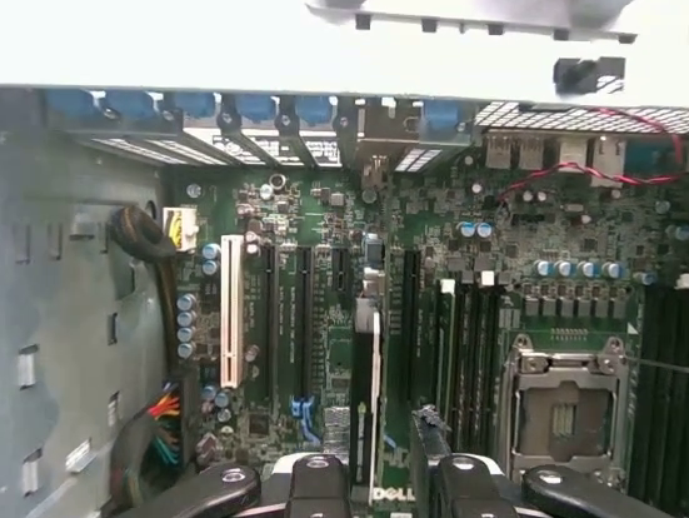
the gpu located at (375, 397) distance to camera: 21.5 cm.
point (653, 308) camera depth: 28.3 cm.
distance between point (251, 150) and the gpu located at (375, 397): 12.0 cm.
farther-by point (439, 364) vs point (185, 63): 14.4 cm.
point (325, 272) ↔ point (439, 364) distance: 8.4 cm.
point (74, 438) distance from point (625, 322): 29.2 cm.
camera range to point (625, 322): 28.5 cm.
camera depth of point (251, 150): 21.6 cm.
